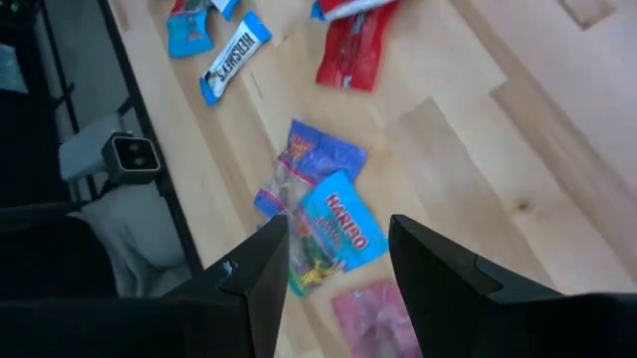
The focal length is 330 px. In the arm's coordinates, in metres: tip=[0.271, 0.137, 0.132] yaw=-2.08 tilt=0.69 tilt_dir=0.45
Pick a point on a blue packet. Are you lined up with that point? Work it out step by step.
Blue packet: at (343, 239)
Going straight down, the gripper lands at: (444, 206)
Offset right in the image ≈ -0.071 m
Offset up in the image ≈ -0.027 m
Image right, in the arm's axes = (cos(yaw), sin(yaw)) = (cos(-2.08), sin(-2.08)) = (-0.487, -0.873)
Image up, in the arm's axes = (-sin(yaw), cos(yaw)) = (0.873, -0.487)
Move = offset right × image right + offset up × image up = -0.071 × (-0.487, -0.873) + (-0.027) × (0.873, -0.487) = (0.011, 0.075) m
New position = tip + move = (0.271, 0.137) + (0.011, 0.075) = (0.282, 0.212) m
Distance to move = √(0.011² + 0.075²) = 0.076 m
Lined up (within 0.02 m)? 0.076 ≥ 0.02, so no
